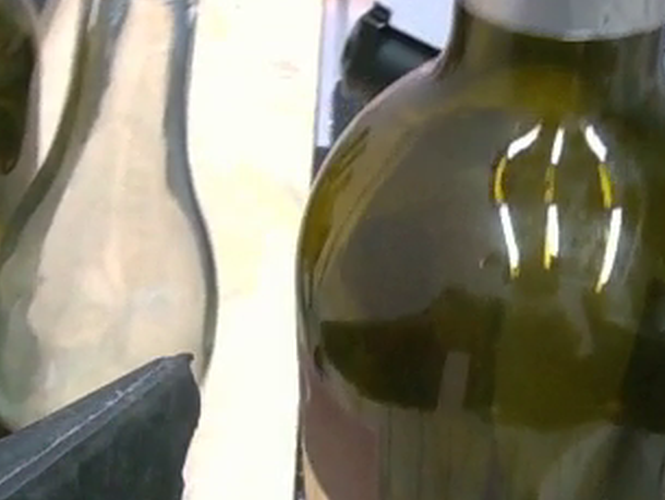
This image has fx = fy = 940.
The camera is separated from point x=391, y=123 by 12.3 cm.
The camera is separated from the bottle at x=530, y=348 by 11.1 cm.
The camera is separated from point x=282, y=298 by 56.1 cm.
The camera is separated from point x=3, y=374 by 33.9 cm.
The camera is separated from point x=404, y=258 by 11.7 cm.
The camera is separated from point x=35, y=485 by 10.6 cm.
